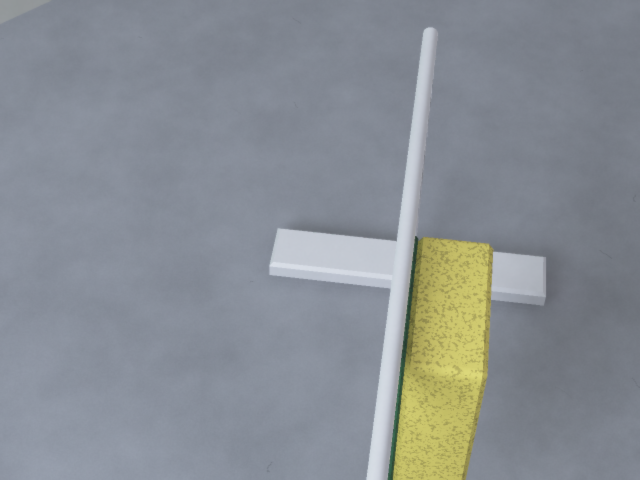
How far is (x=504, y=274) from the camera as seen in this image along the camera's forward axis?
63.0cm

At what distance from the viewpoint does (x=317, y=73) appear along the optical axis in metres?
0.763

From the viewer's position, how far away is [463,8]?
2.661 feet

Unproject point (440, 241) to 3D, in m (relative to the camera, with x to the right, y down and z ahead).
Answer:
(0.048, 0.001, 0.439)

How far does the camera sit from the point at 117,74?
0.762 m

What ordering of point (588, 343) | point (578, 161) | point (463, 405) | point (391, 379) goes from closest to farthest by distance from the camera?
point (391, 379) → point (463, 405) → point (588, 343) → point (578, 161)

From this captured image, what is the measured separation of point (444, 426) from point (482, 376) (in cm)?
3.7

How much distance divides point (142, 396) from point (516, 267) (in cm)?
22.5

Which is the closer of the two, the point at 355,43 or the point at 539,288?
the point at 539,288

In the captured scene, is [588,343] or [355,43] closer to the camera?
[588,343]

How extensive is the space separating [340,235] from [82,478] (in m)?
0.204

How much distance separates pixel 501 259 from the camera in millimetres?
638

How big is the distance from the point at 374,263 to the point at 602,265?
13.7 centimetres

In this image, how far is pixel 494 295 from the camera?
0.627 m

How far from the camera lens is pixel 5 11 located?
6.221ft

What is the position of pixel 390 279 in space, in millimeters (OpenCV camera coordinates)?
(41, 23, 630)

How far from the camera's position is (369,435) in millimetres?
575
